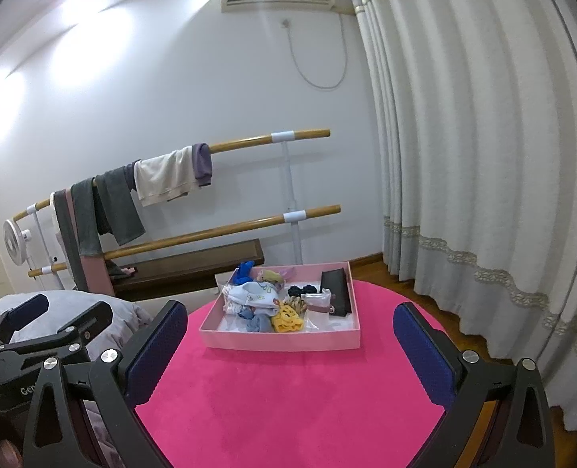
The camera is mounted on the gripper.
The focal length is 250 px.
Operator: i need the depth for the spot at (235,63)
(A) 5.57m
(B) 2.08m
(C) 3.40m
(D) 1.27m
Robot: (D)
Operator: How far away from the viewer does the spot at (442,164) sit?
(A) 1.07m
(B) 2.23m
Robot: (A)
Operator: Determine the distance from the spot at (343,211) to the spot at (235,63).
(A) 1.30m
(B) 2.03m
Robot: (A)
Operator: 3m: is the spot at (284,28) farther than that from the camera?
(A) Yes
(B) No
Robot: (B)
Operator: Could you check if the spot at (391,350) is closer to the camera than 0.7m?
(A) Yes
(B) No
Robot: (A)
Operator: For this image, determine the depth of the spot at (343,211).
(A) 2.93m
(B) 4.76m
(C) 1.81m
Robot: (C)
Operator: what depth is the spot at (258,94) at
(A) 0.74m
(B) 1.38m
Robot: (B)
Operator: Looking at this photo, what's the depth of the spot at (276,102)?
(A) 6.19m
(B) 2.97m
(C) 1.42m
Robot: (C)
